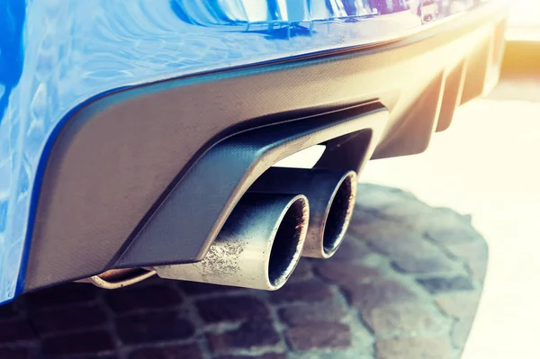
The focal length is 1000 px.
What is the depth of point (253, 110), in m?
0.906
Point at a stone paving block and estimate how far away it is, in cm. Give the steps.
Position in the image: (403, 319)
Opposite edges: (364, 318), (444, 320)
Size in the image = sqrt((444 - 364)^2 + (320 - 318)^2) = 80 px
Physical size: about 9.8 cm
Distance = focal length * physical size / size in the image = 1000 * 9.8 / 80 = 122.5 cm
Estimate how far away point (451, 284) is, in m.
1.322
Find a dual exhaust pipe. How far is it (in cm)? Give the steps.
Position in the image: (276, 228)
Opposite edges: (163, 277), (355, 180)
Size in the image = sqrt((355 - 163)^2 + (277 - 180)^2) = 215 px
Physical size: about 21.7 cm
Distance = focal length * physical size / size in the image = 1000 * 21.7 / 215 = 100.9 cm
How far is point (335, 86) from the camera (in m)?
0.972
